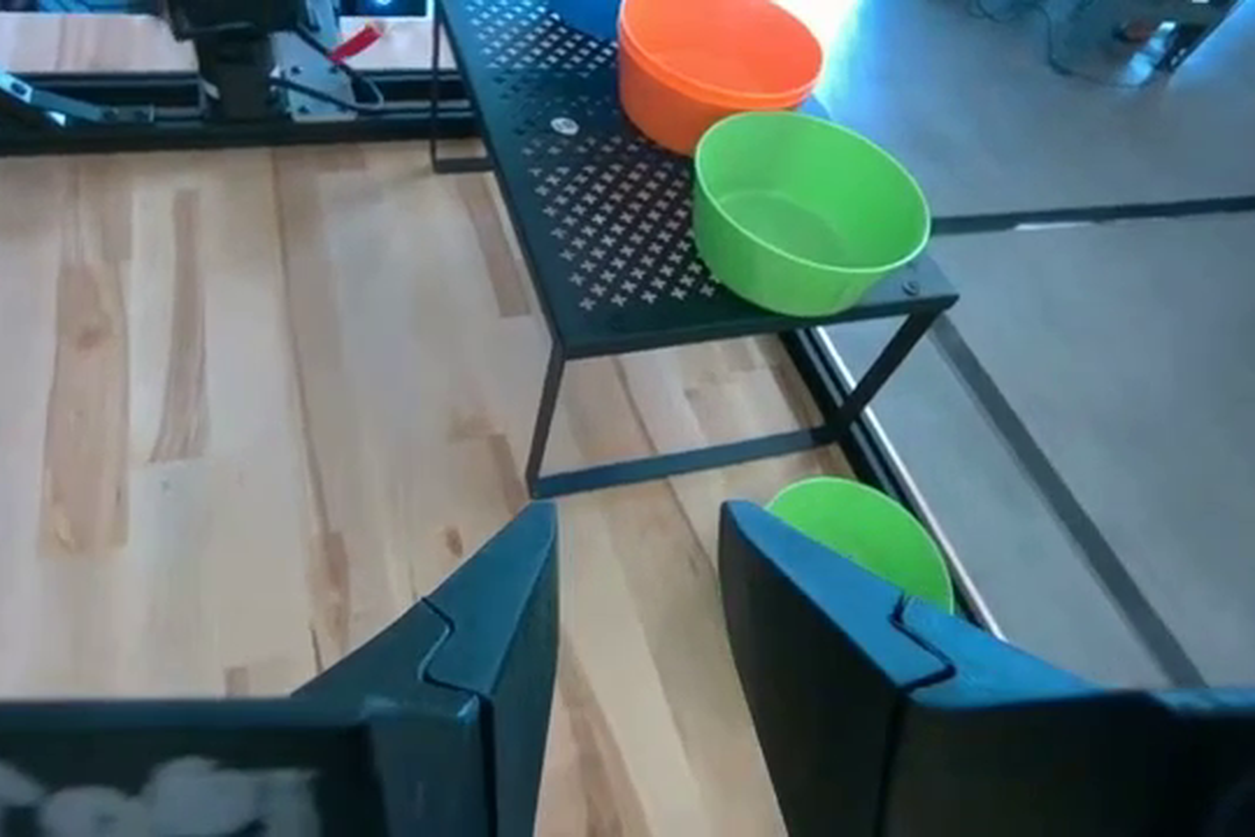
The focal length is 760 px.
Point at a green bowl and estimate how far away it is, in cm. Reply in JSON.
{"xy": [807, 208], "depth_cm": 42.2}
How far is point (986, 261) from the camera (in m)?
2.111
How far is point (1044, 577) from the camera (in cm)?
152.2
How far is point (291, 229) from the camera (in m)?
0.557
